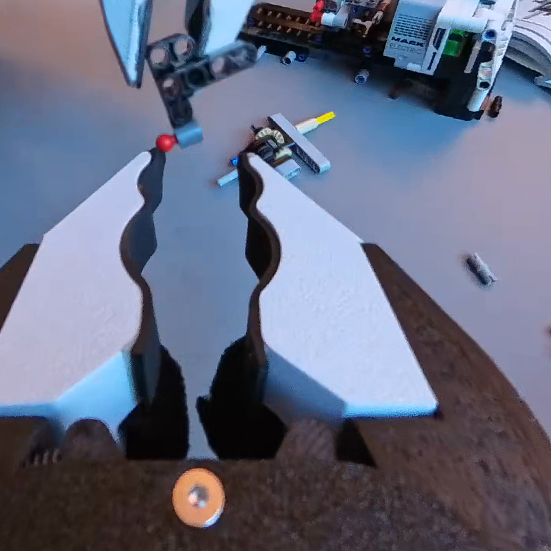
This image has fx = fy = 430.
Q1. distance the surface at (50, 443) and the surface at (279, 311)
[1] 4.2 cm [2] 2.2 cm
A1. 1

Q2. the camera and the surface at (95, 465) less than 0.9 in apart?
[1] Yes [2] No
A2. 2

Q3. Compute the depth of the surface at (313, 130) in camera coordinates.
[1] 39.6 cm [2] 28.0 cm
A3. 2

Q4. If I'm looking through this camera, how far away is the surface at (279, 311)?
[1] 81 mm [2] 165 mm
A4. 1

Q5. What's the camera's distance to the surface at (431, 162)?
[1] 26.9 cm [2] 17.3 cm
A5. 1

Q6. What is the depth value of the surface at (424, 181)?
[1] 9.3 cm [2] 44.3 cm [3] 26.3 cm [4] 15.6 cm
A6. 3

